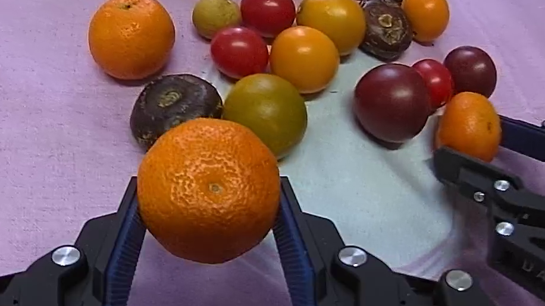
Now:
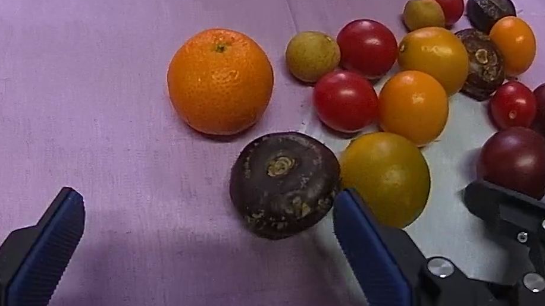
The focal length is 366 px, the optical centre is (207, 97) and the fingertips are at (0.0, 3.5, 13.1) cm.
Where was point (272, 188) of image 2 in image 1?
[159, 114]
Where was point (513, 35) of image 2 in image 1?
[423, 2]
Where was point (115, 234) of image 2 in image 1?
[39, 157]
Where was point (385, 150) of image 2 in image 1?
[262, 86]
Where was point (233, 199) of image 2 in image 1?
[131, 127]
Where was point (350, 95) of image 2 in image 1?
[241, 46]
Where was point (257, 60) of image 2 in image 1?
[156, 16]
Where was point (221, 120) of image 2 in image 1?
[126, 64]
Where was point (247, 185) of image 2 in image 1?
[141, 113]
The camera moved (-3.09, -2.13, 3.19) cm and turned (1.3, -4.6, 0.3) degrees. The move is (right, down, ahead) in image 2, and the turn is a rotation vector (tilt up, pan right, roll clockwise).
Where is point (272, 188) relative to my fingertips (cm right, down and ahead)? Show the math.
Same point in image 1: (159, 114)
Lens distortion: small
Without the rotation = (159, 114) rotated by (-1.3, 4.6, -0.3) degrees = (189, 122)
Parallax in x = 189 - 272 = -83 px
Pixels from centre = 189 - 207 = -18 px
Depth = (focal length * move right - pixels from centre * move ahead) / parallax = (366 * (-3.09) - (-18) * 3.19) / (-83) = (-1130.94 - (-57.42)) / (-83) = -1073.52 / (-83) = 12.9 cm
Right of the camera = (x - centre x) * depth / focal length = (272 - 207) * 12.9 / 366 = 2.3 cm
Down from the camera = (y - centre y) * depth / focal length = (188 - 97) * 12.9 / 366 = 3.2 cm
Offset = (right, down, depth) - fingertips = (2.3, 3.2, 12.9) - (0.0, 3.5, 13.1) = (2.3, -0.3, -0.2) cm
Would closing now pinch that exact spot? maybe
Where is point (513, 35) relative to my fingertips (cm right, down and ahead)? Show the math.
Same point in image 1: (423, 2)
Lens distortion: too large to triangulate
Depth ≈ 16.7 cm
Right of the camera ≈ 19.1 cm
Down from the camera ≈ -3.9 cm
Offset = (right, down, depth) - fingertips = (19.1, -3.9, 16.7) - (0.0, 3.5, 13.1) = (19.1, -7.4, 3.6) cm
Would closing now pinch that exact spot? no
